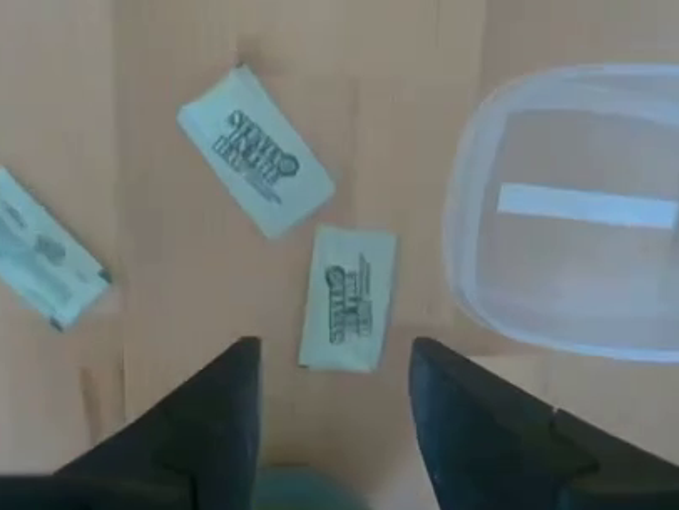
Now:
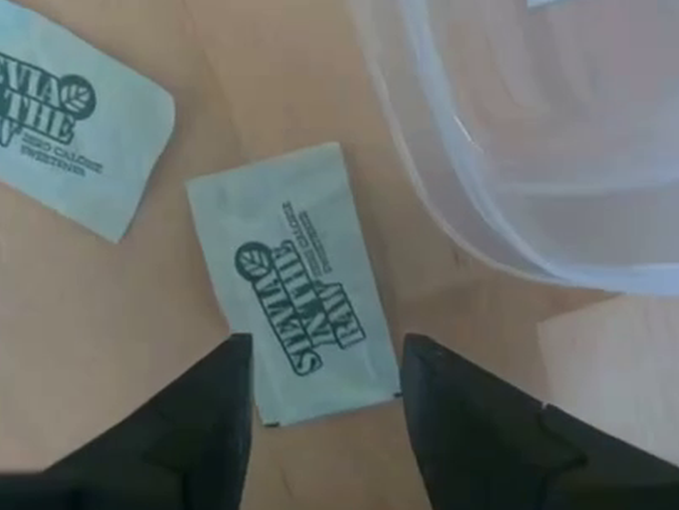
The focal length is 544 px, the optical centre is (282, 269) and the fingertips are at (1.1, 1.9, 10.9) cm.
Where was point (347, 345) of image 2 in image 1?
[361, 335]
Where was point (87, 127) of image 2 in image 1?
[285, 181]
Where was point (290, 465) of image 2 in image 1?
[302, 393]
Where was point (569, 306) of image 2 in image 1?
[491, 351]
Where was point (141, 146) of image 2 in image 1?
[307, 200]
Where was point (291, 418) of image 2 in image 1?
[316, 366]
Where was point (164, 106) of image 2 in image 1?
[327, 186]
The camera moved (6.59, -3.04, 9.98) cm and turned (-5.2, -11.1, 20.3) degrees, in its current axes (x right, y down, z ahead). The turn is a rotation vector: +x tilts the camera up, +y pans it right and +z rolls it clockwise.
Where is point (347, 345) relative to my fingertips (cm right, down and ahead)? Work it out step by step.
Same point in image 1: (361, 335)
Lens distortion: small
Corrected for the turn = (361, 335) rotated by (5.2, 11.1, -20.3) degrees = (481, 236)
Shift in x = 481 − 347 = 134 px
Pixels from centre = 481 − 282 = 199 px
Depth = (focal length × move right − pixels from centre × move ahead) ÷ shift = (544 × 6.59 − 199 × 9.98) ÷ 134 = (3584.96 − 1986.02) ÷ 134 = 1598.94 ÷ 134 = 11.9 cm
Right of the camera = (x − centre x) × depth ÷ focal length = (347 − 282) × 11.9 ÷ 544 = 1.4 cm
Down from the camera = (y − centre y) × depth ÷ focal length = (345 − 269) × 11.9 ÷ 544 = 1.7 cm
Offset = (right, down, depth) − fingertips = (1.4, 1.7, 11.9) − (1.1, 1.9, 10.9) = (0.3, -0.2, 1.0) cm
Between the fingers? maybe
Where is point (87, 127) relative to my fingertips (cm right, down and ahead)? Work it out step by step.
Same point in image 1: (285, 181)
Lens distortion: small
Corrected for the turn = (285, 181) rotated by (5.2, 11.1, -20.3) degrees = (350, 114)
Shift in x = 350 − 87 = 263 px
Pixels from centre = 350 − 282 = 68 px
Depth = (focal length × move right − pixels from centre × move ahead) ÷ shift = (544 × 6.59 − 68 × 9.98) ÷ 263 = (3584.96 − 678.64) ÷ 263 = 2906.32 ÷ 263 = 11.1 cm
Right of the camera = (x − centre x) × depth ÷ focal length = (87 − 282) × 11.1 ÷ 544 = -4.0 cm
Down from the camera = (y − centre y) × depth ÷ focal length = (127 − 269) × 11.1 ÷ 544 = -2.9 cm
Offset = (right, down, depth) − fingertips = (-4.0, -2.9, 11.1) − (1.1, 1.9, 10.9) = (-5.1, -4.8, 0.2) cm
Between the fingers? no
